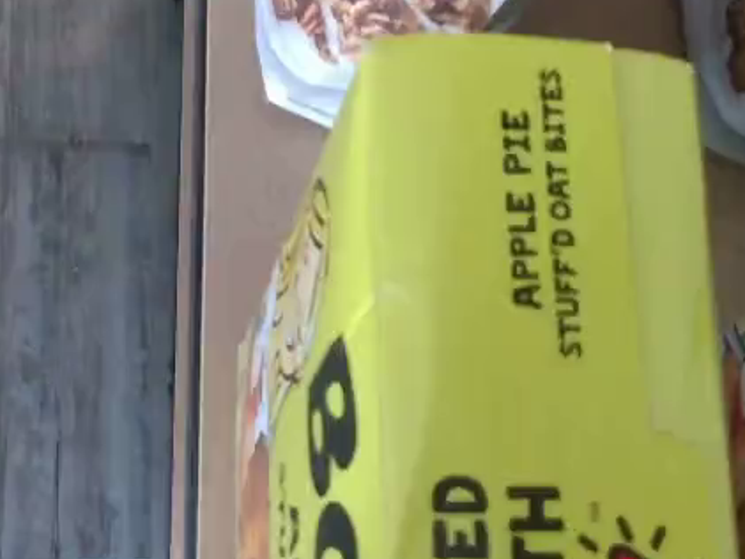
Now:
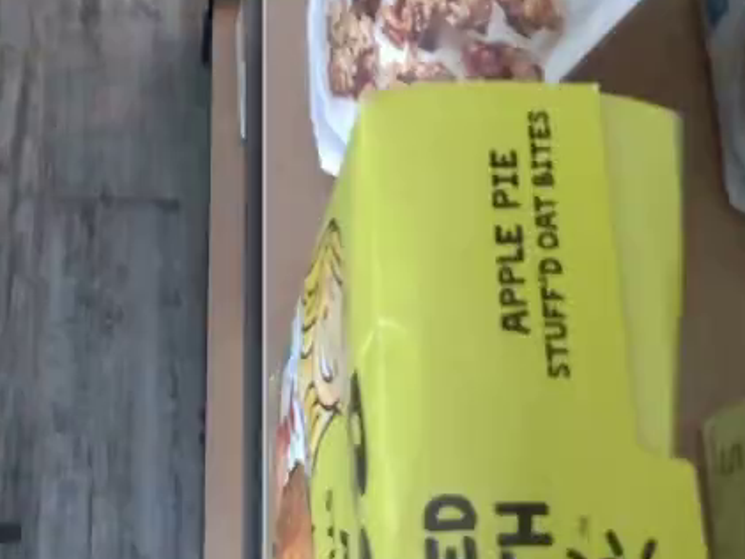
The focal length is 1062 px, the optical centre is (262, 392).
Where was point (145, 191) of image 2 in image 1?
[115, 136]
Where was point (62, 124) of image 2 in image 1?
[29, 65]
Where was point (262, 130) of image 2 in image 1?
[206, 56]
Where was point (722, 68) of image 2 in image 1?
out of view
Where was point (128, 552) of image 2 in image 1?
[96, 504]
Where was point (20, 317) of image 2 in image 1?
out of view
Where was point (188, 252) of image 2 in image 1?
[159, 199]
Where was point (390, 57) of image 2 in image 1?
out of view
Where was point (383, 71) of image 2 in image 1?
out of view
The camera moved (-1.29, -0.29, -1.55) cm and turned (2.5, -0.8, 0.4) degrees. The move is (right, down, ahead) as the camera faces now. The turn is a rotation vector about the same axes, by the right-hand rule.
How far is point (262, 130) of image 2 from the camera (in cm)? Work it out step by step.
Same point in image 1: (206, 56)
Lens distortion: small
With the camera's turn undone = (206, 56) rotated by (-2.5, 0.8, -0.4) degrees = (219, 107)
Shift in x = 219 - 262 = -43 px
Pixels from centre = 219 - 262 = -43 px
Depth = (focal length * move right - pixels from centre * move ahead) / shift = (1062 * (-1.29) - (-43) * (-1.55)) / (-43) = (-1369.98 - 66.65) / (-43) = -1436.63 / (-43) = 33.4 cm
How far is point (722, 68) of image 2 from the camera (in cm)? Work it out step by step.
Same point in image 1: out of view, so can't triangulate
Depth ~ 34.0 cm
